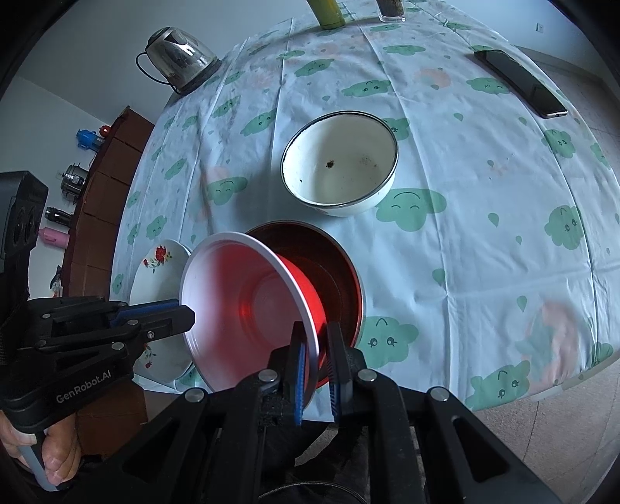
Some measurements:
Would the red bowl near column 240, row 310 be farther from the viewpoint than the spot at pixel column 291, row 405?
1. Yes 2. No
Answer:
1
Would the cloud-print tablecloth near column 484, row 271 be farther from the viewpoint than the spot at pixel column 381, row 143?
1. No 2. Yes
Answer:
1
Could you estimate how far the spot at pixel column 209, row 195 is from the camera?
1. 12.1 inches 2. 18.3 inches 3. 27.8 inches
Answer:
1
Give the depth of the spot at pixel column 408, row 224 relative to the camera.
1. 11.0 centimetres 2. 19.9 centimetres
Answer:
2
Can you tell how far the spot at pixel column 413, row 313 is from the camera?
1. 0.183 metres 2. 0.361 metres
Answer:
1
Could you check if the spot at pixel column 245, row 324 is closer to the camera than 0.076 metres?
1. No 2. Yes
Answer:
1
